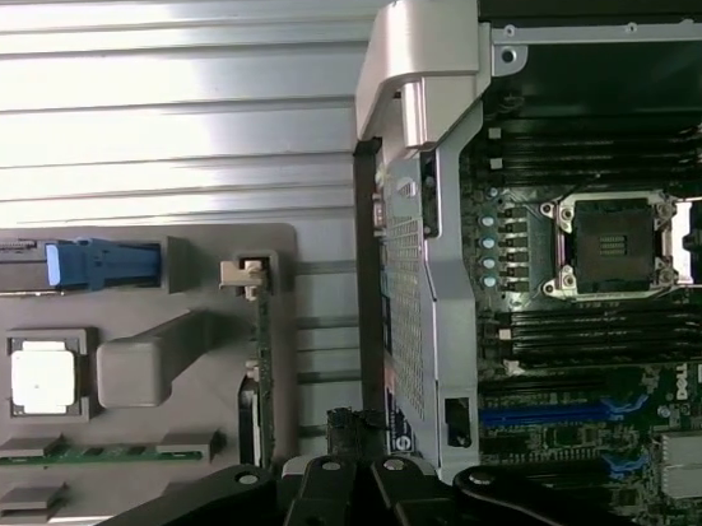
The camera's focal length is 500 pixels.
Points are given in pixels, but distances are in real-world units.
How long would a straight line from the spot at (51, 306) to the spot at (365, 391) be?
About 9 in, straight-line.
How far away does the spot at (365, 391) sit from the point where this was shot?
Estimated at 14 in.
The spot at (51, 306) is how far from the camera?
Around 14 in.
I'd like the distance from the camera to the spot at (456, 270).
Maybe 8 in.
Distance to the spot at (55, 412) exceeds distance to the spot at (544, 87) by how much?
I'd say 2 in.
